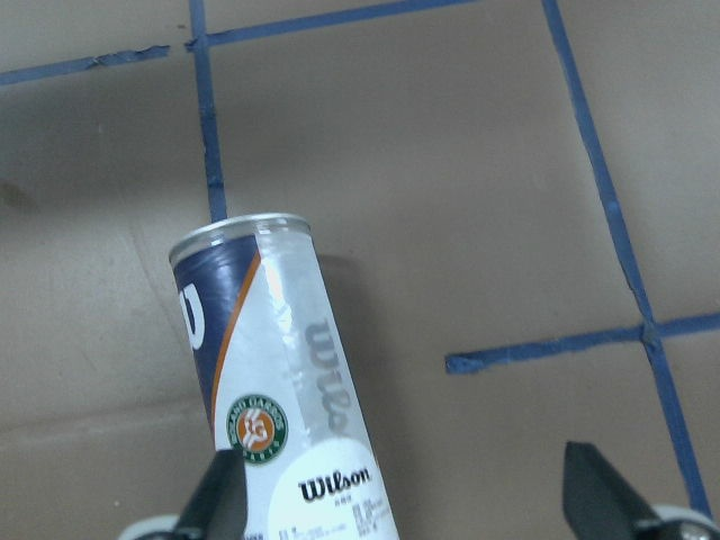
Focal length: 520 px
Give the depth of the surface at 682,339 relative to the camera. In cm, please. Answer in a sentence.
Along the camera's viewing axis, the surface at 682,339 is 30.1 centimetres out.
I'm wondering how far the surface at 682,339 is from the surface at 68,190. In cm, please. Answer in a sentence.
A straight line from the surface at 68,190 to the surface at 682,339 would be 39.0 centimetres long.
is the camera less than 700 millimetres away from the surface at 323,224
Yes
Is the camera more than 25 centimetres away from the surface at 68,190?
Yes
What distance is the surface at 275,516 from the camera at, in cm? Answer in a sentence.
Relative to the camera, the surface at 275,516 sits at a depth of 21.9 centimetres.
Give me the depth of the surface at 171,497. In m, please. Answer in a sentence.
Along the camera's viewing axis, the surface at 171,497 is 0.291 metres out.
